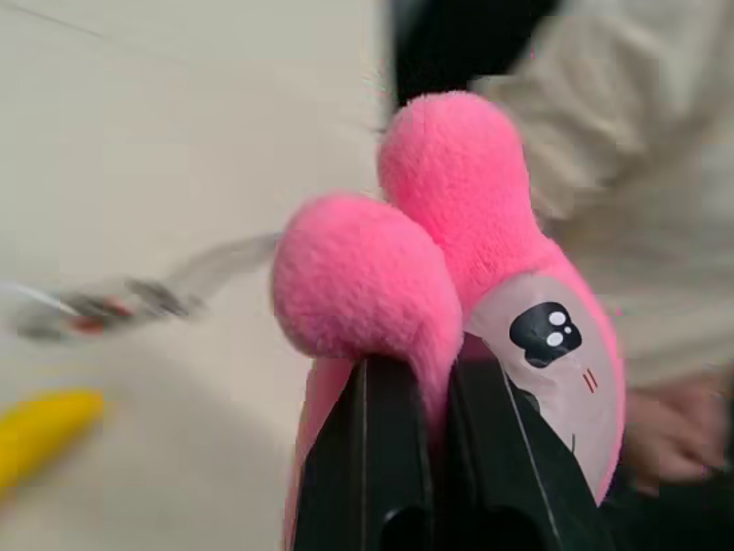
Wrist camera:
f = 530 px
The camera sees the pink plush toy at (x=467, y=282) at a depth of 0.10 meters.
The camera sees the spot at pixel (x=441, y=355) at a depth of 0.07 meters.
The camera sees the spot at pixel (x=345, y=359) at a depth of 0.08 meters.
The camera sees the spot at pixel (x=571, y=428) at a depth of 0.10 meters.
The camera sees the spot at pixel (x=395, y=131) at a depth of 0.10 meters.
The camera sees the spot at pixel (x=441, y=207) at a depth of 0.09 meters.
